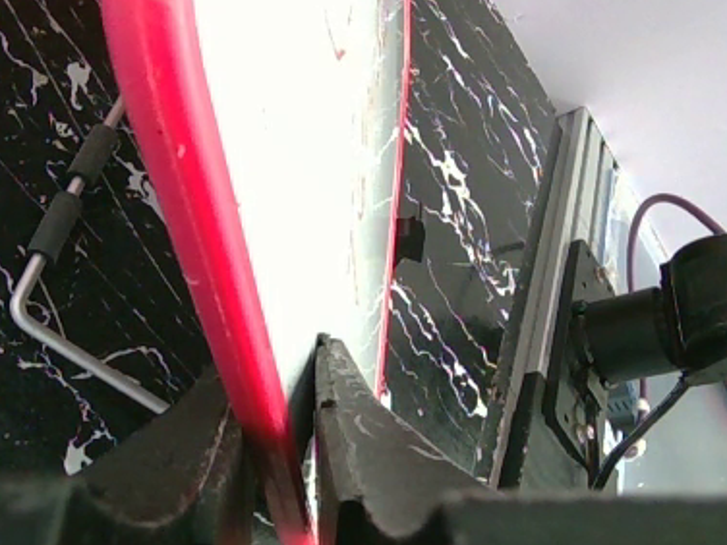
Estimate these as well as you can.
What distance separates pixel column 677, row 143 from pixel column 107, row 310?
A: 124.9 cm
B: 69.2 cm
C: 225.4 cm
B
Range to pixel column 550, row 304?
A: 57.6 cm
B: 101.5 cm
A
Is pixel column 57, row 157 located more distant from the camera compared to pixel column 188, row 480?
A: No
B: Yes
B
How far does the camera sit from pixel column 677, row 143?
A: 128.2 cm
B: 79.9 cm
B
